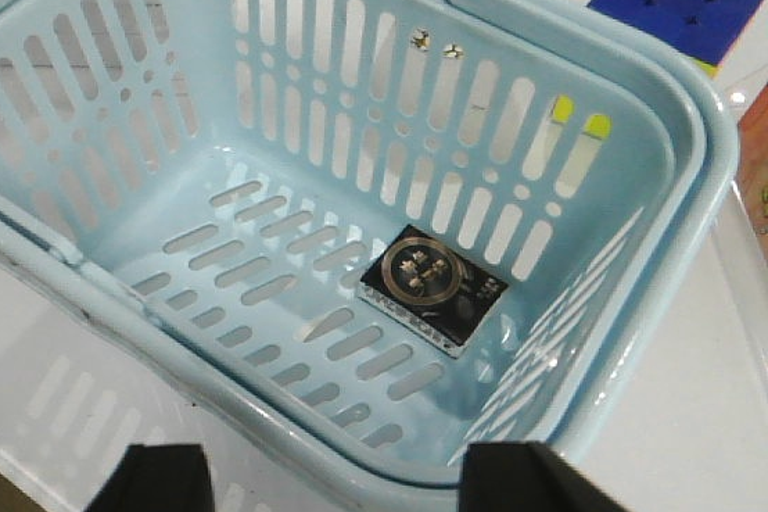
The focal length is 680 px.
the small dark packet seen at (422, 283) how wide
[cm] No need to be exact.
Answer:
Just about 7 centimetres.
